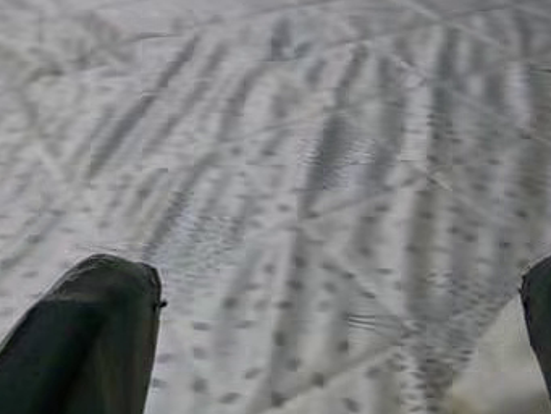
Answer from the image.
From the look of it, the spot at pixel (319,149) is seventeen inches from the camera.
From the look of it, the spot at pixel (76,201) is fifteen inches from the camera.
From the look of it, the spot at pixel (29,136) is eighteen inches from the camera.
From the look of it, the spot at pixel (335,84) is twenty inches from the camera.
From the look of it, the spot at pixel (372,225) is fourteen inches from the camera.
From the look of it, the spot at pixel (304,329) is twelve inches from the camera.
